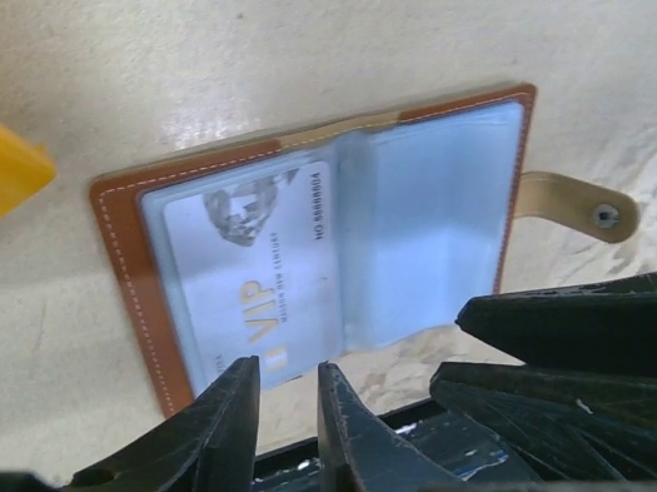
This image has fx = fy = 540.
Before the grasp: does the white credit card fit within a 20 mm grip aperture?
nope
What's the distance to the white credit card from the camera position? (in millimetres)
173
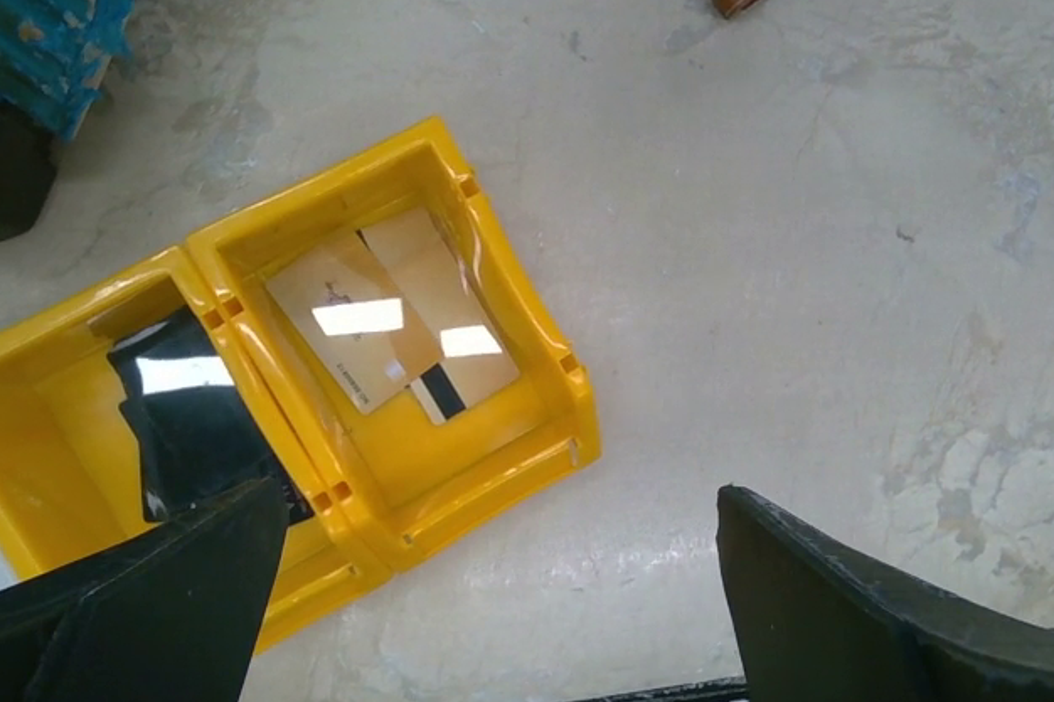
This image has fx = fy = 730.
Before the grasp: does the tan card at (x=344, y=303) fit within a 100 mm grip aperture?
yep
What's the distance to the tan card at (x=344, y=303) from the camera position? (in millimetres)
375
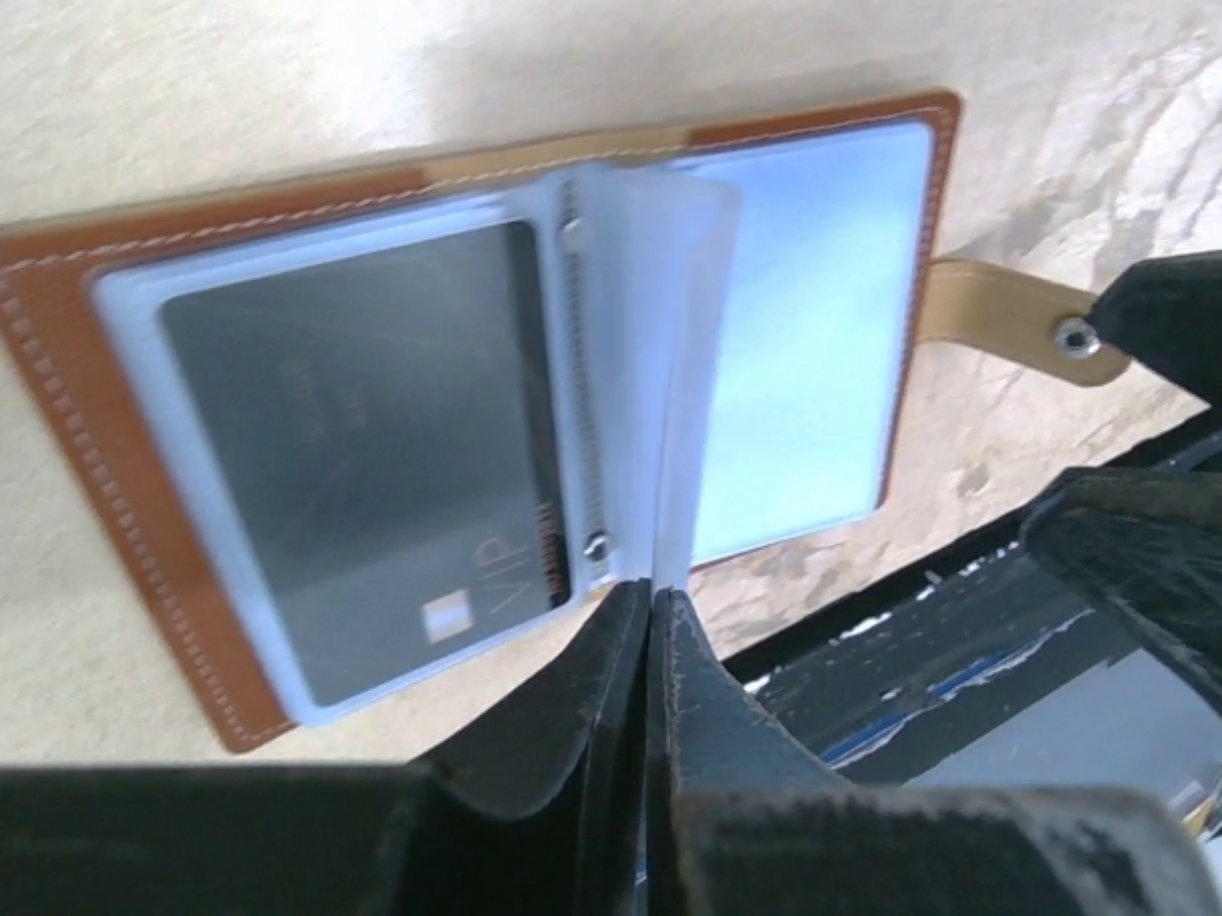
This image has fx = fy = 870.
Before the grasp: does the dark card fit within a 20 mm grip aperture?
nope
What's the distance to the dark card from the camera position? (in millimetres)
137
